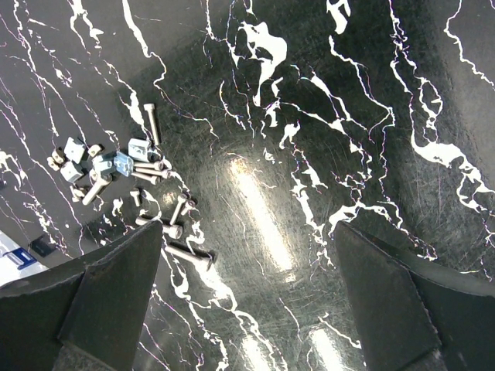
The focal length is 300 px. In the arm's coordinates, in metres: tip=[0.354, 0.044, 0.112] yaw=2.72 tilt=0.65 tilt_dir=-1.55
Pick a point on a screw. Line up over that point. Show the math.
Screw: at (104, 181)
Spot straight below the gripper: (288, 178)
Offset right in the picture ≈ -0.173 m
Offset up in the picture ≈ -0.012 m
Picture right, in the arm's axes = (cos(yaw), sin(yaw)) = (cos(2.72), sin(2.72)) = (-0.912, 0.409)
Picture up, in the arm's axes = (-sin(yaw), cos(yaw)) = (-0.409, -0.912)
Move = offset right × picture right + offset up × picture up = -0.173 × (-0.912, 0.409) + (-0.012) × (-0.409, -0.912) = (0.163, -0.060) m
New position = tip + move = (0.354, 0.044) + (0.163, -0.060) = (0.517, -0.016) m
Length of the move = √(0.163² + (-0.060)²) = 0.174 m
Already lined up (within 0.02 m)? 0.174 ≥ 0.02, so no
